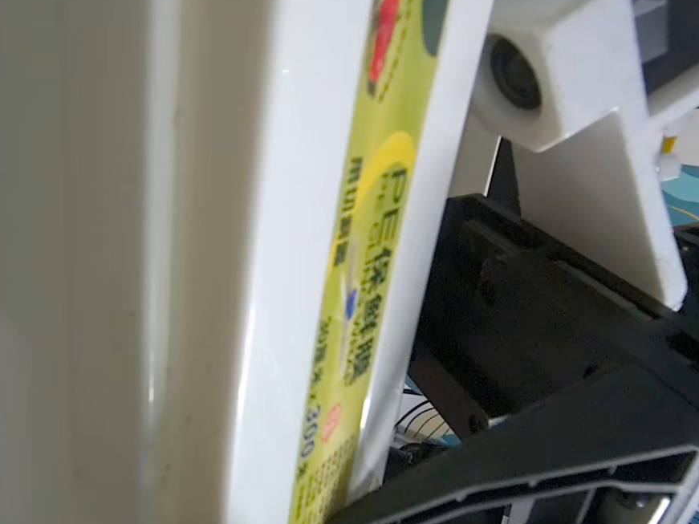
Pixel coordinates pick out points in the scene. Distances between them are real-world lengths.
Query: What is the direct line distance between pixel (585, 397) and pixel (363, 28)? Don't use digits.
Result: Ten centimetres.
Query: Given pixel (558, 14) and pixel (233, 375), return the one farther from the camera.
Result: Pixel (558, 14).
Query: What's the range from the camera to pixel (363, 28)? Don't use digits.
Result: Seven centimetres.
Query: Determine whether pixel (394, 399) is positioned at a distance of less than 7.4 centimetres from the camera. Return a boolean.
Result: False
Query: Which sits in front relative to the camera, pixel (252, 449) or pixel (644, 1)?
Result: Pixel (252, 449).
